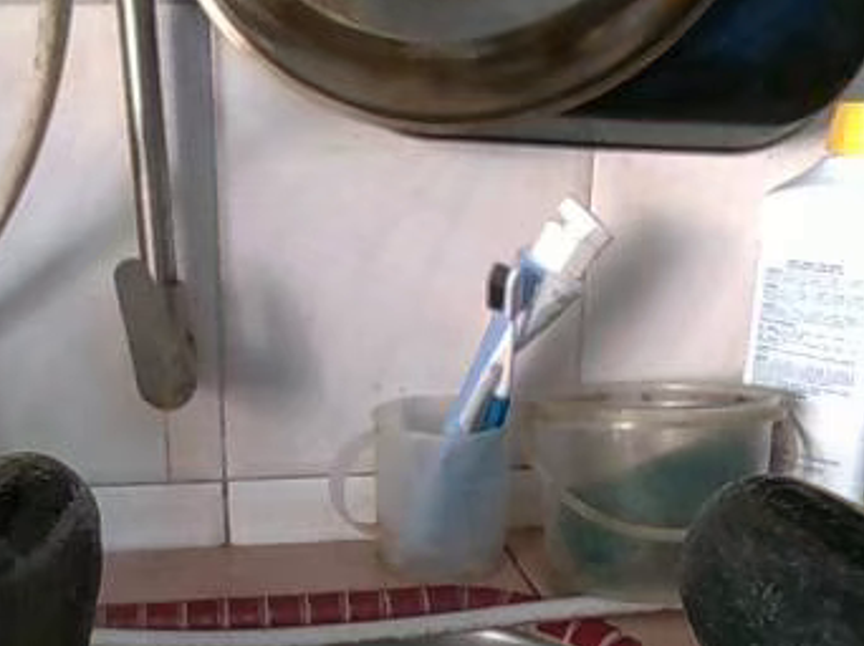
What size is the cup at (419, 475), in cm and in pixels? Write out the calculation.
Actual size ≈ 9.3 cm
Endpoints: (419, 397), (419, 579)
Size in the image = 579 − 397 = 182 px
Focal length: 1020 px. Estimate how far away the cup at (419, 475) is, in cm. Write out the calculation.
Distance = focal length × actual size ÷ size in the image = 1020 × 9.3 ÷ 182 = 52.1 cm
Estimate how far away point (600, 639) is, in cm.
46.0
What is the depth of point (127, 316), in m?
0.443
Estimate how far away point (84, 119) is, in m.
0.483
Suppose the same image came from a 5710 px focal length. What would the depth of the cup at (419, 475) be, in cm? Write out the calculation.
Distance = focal length × actual size ÷ size in the image = 5710 × 9.3 ÷ 182 = 291.8 cm
